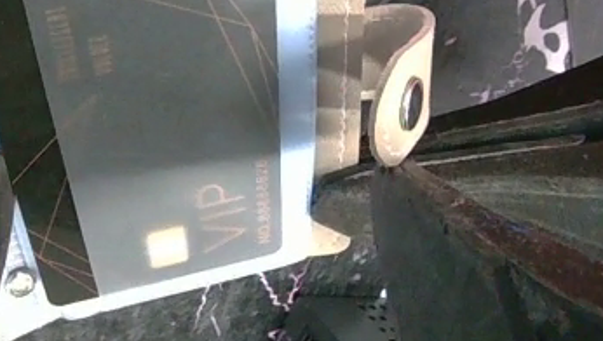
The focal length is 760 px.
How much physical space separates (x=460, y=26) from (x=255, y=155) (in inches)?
3.14

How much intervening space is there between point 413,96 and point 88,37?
2.47 inches

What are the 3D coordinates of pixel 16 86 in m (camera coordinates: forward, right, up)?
(0.123, -0.048, 0.014)

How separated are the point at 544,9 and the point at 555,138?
7.3 centimetres

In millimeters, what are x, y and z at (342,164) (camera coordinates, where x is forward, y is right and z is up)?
(164, 8, 2)

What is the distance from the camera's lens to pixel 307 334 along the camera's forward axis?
225 mm

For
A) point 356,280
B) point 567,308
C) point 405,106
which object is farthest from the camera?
point 356,280

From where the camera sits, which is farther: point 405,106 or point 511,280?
point 405,106

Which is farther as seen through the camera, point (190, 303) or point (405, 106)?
point (190, 303)

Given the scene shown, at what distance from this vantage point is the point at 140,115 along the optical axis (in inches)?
5.38

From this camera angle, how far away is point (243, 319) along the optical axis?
220mm

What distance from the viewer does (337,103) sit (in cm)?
15.2

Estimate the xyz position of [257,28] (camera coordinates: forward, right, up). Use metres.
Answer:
(0.135, -0.008, 0.026)

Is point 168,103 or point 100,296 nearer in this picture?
point 168,103

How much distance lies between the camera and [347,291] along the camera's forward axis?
0.241 m

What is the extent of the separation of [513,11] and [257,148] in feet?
0.322

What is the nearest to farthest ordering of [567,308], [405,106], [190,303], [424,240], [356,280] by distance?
[567,308]
[424,240]
[405,106]
[190,303]
[356,280]

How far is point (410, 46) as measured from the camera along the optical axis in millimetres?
142

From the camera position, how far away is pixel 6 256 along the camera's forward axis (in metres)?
0.145

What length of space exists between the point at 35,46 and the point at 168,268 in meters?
0.062

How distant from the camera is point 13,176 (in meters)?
0.134

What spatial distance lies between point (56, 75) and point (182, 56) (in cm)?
2.2

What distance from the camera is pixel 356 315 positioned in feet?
0.769
